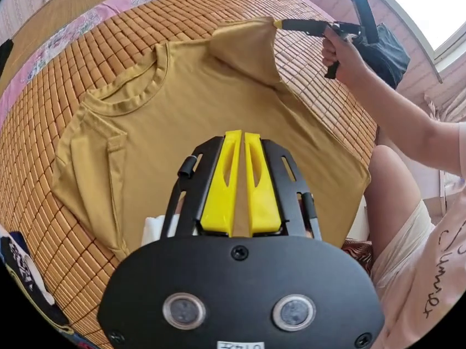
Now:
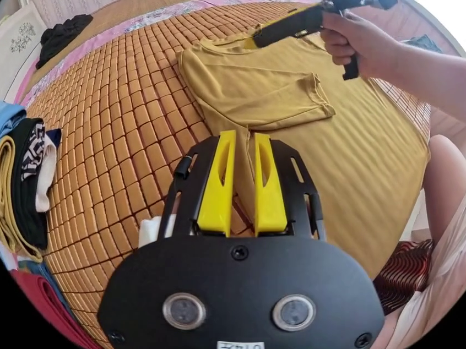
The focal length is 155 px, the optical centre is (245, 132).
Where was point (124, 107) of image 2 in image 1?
[47, 212]
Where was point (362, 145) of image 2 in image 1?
hidden
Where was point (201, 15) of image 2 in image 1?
[96, 37]
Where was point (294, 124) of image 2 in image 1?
hidden
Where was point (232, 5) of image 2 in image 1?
[137, 9]
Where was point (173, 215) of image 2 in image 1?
on the gripper
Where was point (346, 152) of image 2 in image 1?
hidden
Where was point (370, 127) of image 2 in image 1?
hidden
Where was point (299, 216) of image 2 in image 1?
on the gripper
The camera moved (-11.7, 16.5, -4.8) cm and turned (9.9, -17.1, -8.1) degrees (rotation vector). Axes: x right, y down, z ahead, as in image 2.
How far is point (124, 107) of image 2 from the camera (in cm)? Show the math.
Same point in image 1: (47, 212)
Lens distortion: too large to triangulate
Depth ≈ 22.7 cm
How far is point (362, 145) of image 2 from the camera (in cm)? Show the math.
Same point in image 1: hidden, so can't triangulate
Depth ≈ 23.3 cm
